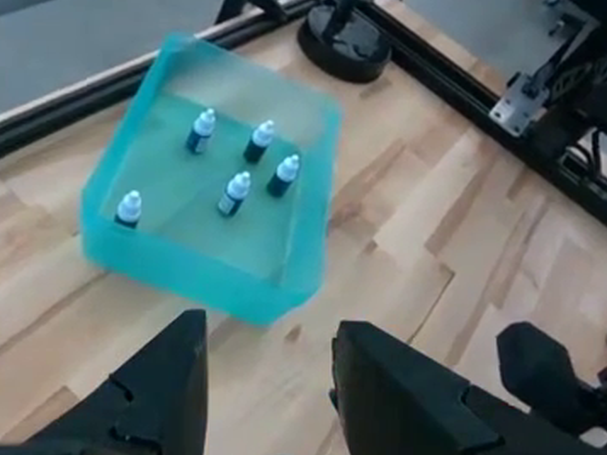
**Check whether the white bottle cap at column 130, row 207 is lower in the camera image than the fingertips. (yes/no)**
No.

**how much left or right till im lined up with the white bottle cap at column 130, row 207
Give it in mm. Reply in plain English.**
The lateral move that lines the hand up with the white bottle cap at column 130, row 207 is 84 mm to the left.

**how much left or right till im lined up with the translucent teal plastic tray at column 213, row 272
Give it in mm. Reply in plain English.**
The lateral move that lines the hand up with the translucent teal plastic tray at column 213, row 272 is 21 mm to the left.

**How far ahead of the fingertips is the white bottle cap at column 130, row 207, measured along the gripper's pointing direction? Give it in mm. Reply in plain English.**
The forward distance from the fingertips along the tool axis to the white bottle cap at column 130, row 207 is 298 mm.

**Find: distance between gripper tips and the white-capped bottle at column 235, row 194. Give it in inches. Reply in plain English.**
Right now, the white-capped bottle at column 235, row 194 is 14 in from the gripper tips.

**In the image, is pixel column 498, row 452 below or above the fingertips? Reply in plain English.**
In the image, pixel column 498, row 452 is below the fingertips.

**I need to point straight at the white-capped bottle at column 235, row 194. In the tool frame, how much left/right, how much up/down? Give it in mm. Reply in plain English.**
In the gripper's own frame, pointing the fingers straight at the white-capped bottle at column 235, row 194 calls for a shift of 5 mm to the left and 63 mm down.

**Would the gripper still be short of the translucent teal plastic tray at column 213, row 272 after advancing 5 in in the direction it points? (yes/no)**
yes

